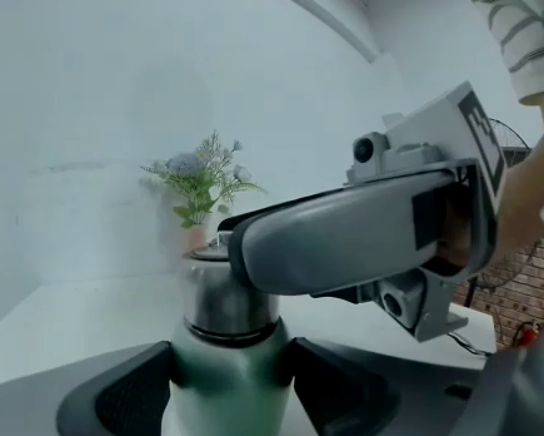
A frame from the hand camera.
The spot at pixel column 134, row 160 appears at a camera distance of 0.384m.
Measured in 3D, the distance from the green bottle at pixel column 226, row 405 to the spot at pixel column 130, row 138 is 0.540m.
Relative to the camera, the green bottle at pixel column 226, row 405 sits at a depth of 0.072m.
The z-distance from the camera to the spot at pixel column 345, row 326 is 0.305m.
